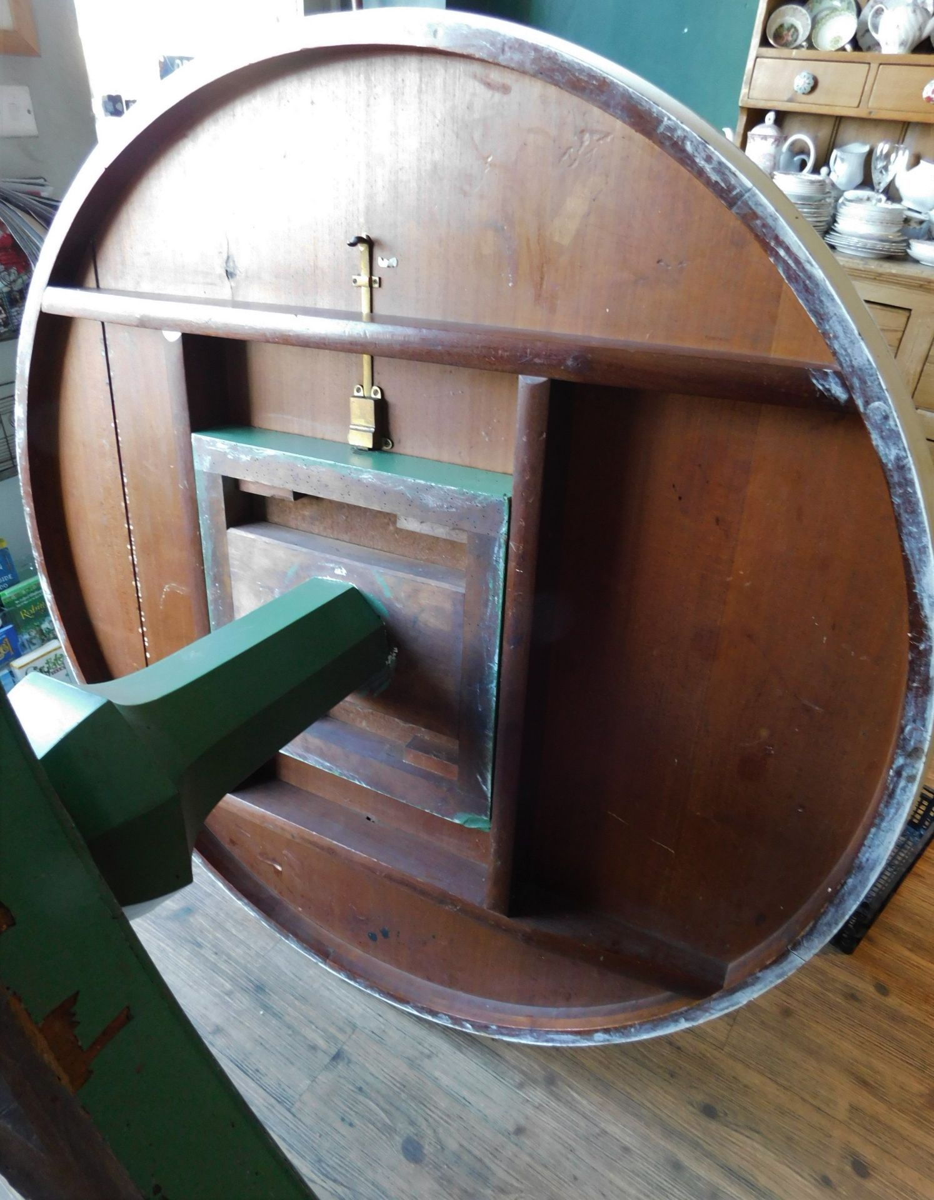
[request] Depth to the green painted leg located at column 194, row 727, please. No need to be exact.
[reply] 1.2m
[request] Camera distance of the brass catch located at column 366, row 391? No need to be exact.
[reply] 1.3m
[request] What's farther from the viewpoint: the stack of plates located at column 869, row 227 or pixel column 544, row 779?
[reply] the stack of plates located at column 869, row 227
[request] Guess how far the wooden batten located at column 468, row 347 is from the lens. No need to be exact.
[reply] 1.2m
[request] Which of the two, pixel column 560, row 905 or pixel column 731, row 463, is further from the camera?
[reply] pixel column 560, row 905
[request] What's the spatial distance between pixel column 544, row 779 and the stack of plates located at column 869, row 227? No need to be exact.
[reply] 2.4m
